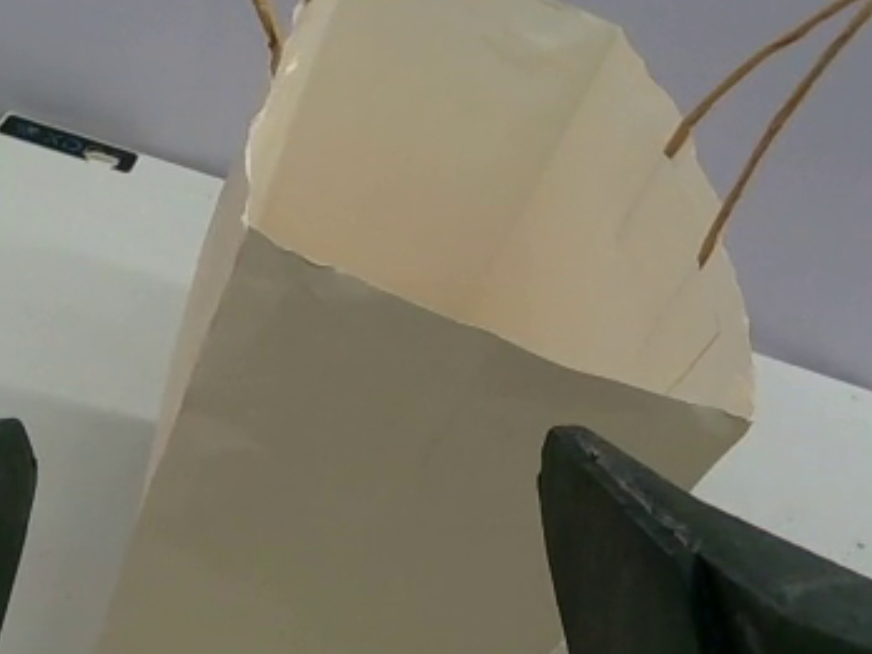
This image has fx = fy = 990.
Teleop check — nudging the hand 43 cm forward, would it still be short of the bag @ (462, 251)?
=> No
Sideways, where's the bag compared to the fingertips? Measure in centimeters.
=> Right 7.4 cm
